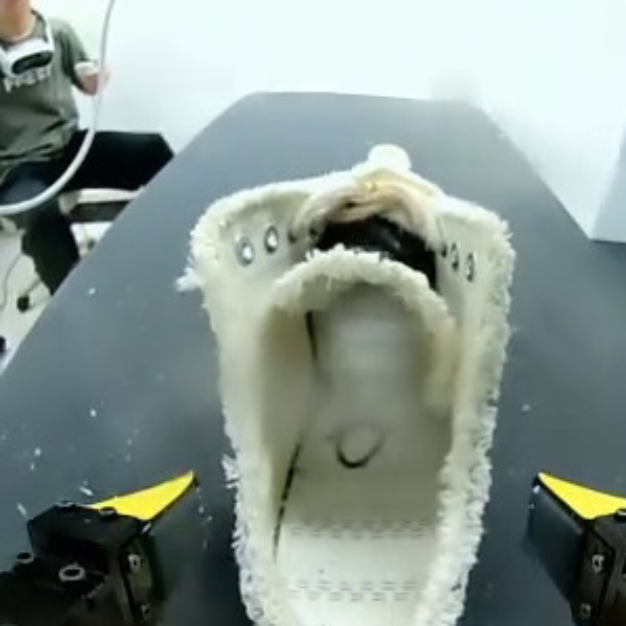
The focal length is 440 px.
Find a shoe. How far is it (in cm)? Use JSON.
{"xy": [348, 407], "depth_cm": 19.2}
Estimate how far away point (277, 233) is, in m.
0.16
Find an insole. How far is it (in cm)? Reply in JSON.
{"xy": [356, 543], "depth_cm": 14.4}
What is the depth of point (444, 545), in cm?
11.0
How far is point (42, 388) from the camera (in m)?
0.19
